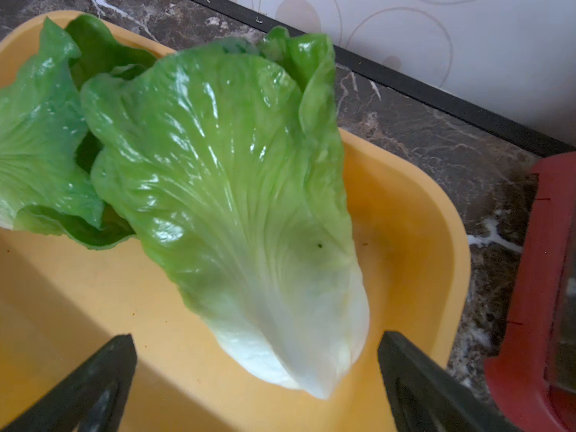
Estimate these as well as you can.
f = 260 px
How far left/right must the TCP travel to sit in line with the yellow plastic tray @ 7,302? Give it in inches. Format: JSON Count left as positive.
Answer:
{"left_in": 8.2}
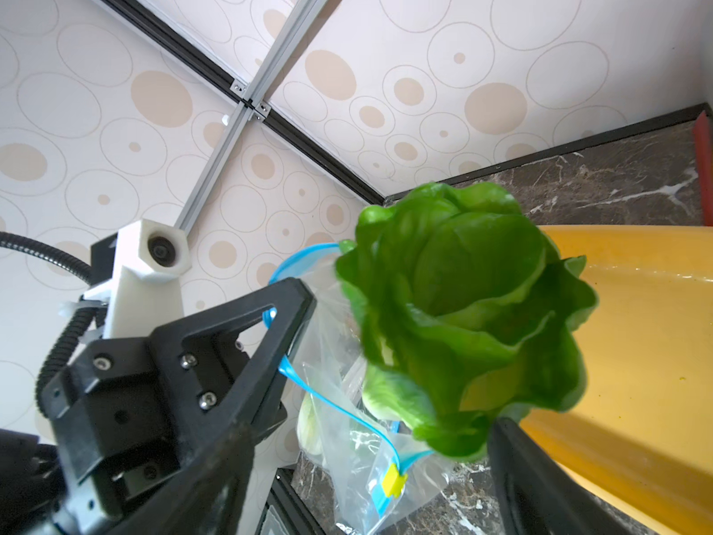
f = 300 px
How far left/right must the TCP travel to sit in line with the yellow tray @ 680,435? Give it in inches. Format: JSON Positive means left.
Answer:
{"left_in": -11.7}
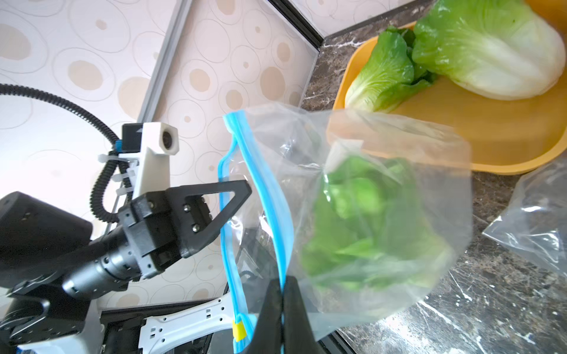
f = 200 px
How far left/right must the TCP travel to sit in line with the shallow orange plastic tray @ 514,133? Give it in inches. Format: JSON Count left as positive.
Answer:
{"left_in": -13.2}
